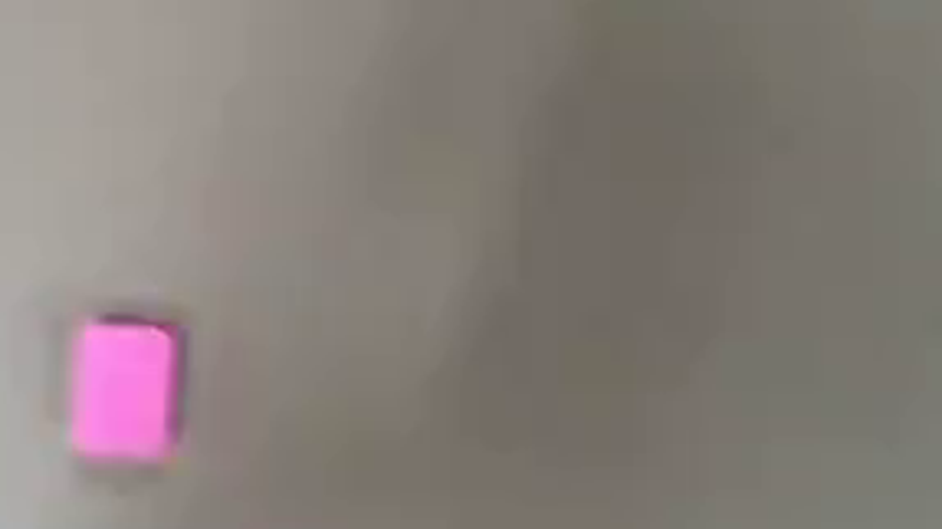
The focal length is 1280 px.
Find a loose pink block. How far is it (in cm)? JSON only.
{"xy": [123, 389], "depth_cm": 31.7}
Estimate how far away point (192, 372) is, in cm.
33.1
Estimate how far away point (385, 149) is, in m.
0.333
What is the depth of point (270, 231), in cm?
33.1
